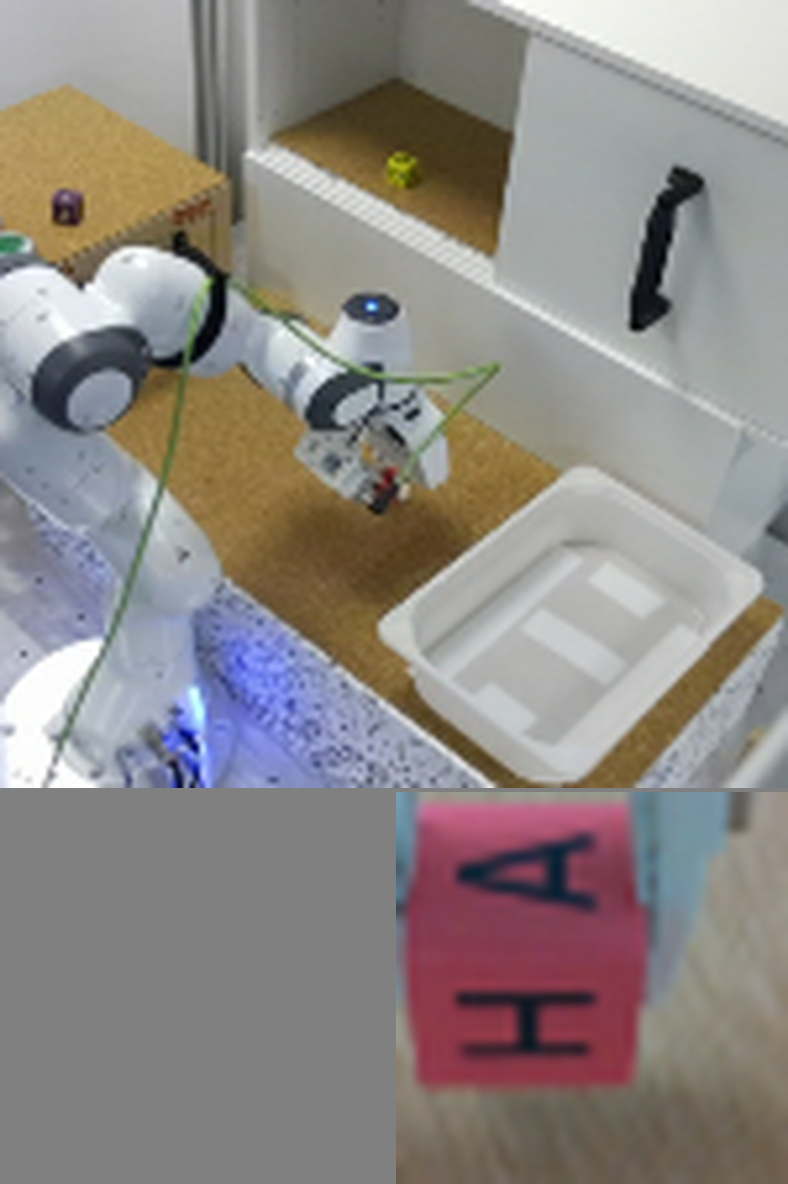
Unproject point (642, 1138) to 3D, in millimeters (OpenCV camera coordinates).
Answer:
(9, 28, 199)

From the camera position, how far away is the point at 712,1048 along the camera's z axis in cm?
21.5

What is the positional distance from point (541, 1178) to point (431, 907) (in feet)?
0.19

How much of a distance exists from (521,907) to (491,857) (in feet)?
0.04

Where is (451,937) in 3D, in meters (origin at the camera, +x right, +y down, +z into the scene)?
(-0.021, -0.008, 0.160)

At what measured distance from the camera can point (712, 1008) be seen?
0.22 m

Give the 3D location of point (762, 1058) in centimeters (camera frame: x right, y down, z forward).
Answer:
(3.4, 1.4, 21.4)

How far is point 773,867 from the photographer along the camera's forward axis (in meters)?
0.26

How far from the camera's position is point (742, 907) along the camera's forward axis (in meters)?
0.24

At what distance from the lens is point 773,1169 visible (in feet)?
0.64

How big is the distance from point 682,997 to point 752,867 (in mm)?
48

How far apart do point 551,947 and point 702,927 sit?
86mm

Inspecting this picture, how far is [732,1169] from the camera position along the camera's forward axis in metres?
0.20

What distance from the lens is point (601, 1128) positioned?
20.0cm

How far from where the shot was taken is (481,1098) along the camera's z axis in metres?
0.20

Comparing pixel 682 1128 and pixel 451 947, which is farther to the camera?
pixel 682 1128

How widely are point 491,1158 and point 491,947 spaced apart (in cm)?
5.1

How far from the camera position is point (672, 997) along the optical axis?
8.83 inches
